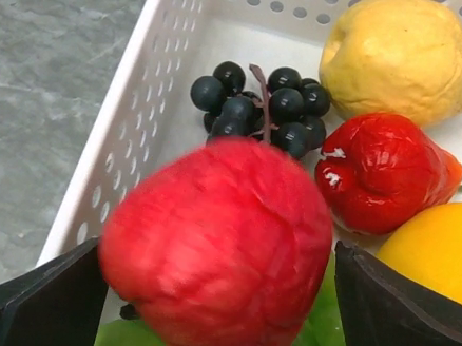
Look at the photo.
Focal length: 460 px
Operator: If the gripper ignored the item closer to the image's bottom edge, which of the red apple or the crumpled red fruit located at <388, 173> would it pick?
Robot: The crumpled red fruit.
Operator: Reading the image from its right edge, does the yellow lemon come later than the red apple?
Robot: No.
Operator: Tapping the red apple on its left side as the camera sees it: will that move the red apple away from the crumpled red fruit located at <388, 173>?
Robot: No.
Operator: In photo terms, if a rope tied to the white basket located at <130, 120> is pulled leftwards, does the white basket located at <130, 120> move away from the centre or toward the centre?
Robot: Away from the centre.
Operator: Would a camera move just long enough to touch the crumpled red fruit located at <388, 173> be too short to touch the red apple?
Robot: No.
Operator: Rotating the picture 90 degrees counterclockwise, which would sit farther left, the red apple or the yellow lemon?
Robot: The yellow lemon.
